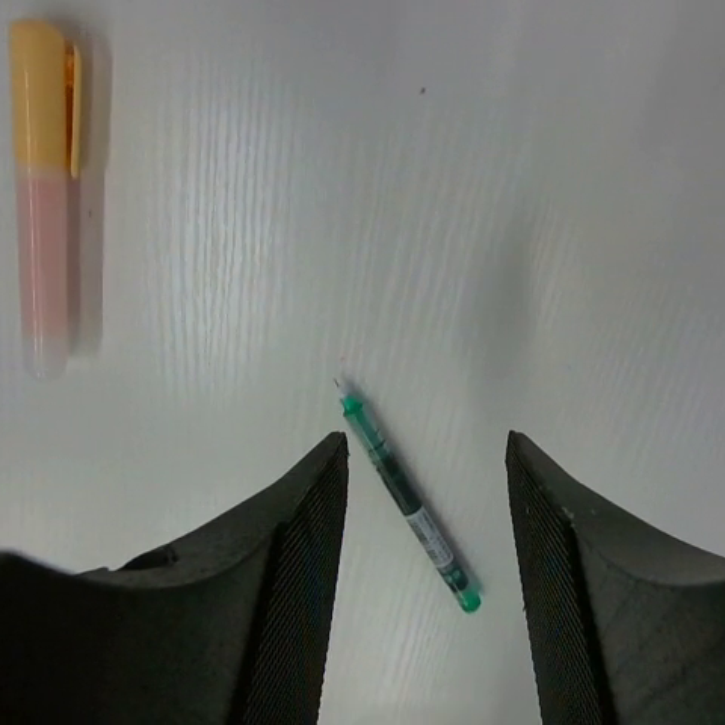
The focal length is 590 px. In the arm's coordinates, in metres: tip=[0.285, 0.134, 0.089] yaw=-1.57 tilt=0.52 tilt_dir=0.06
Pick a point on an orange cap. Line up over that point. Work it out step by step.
Orange cap: at (40, 91)
Going straight down, the gripper lands at: (432, 345)
Error right in the picture ≈ -0.121 m
Error up in the picture ≈ 0.089 m
Picture right, in the arm's axes = (cos(yaw), sin(yaw)) = (cos(-1.57), sin(-1.57)) = (0.001, -1.000)
Picture up, in the arm's axes = (-sin(yaw), cos(yaw)) = (1.000, 0.001)
Move = error right × picture right + error up × picture up = -0.121 × (0.001, -1.000) + 0.089 × (1.000, 0.001) = (0.089, 0.121) m
Goal = tip + move = (0.285, 0.134) + (0.089, 0.121) = (0.374, 0.255) m
Length of the move = √(0.089² + 0.121²) = 0.150 m
Lined up to begin with (within 0.02 m)? 0.150 ≥ 0.02, so no
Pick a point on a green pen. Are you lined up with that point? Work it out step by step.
Green pen: at (407, 502)
Going straight down, the gripper lands at: (432, 345)
Error right in the picture ≈ -0.010 m
Error up in the picture ≈ -0.067 m
Picture right, in the arm's axes = (cos(yaw), sin(yaw)) = (cos(-1.57), sin(-1.57)) = (0.001, -1.000)
Picture up, in the arm's axes = (-sin(yaw), cos(yaw)) = (1.000, 0.001)
Move = error right × picture right + error up × picture up = -0.010 × (0.001, -1.000) + (-0.067) × (1.000, 0.001) = (-0.067, 0.010) m
Goal = tip + move = (0.285, 0.134) + (-0.067, 0.010) = (0.218, 0.144) m
Length of the move = √((-0.067)² + 0.010²) = 0.068 m
Lined up (within 0.02 m)? 0.068 ≥ 0.02, so no
